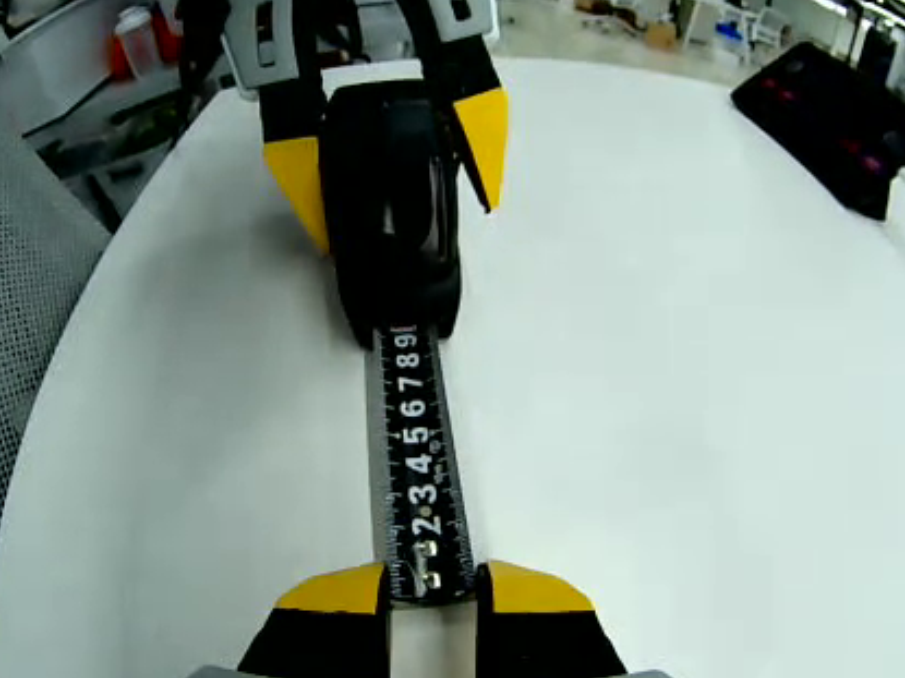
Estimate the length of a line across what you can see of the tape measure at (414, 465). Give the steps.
Physical span ≈ 2.5 cm
Endpoints: (374, 472), (454, 459)
Span in the image = √((454 − 374)² + (472 − 459)²) = 81 px
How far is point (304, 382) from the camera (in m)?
0.17
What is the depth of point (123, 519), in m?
0.13
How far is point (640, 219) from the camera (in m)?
0.24
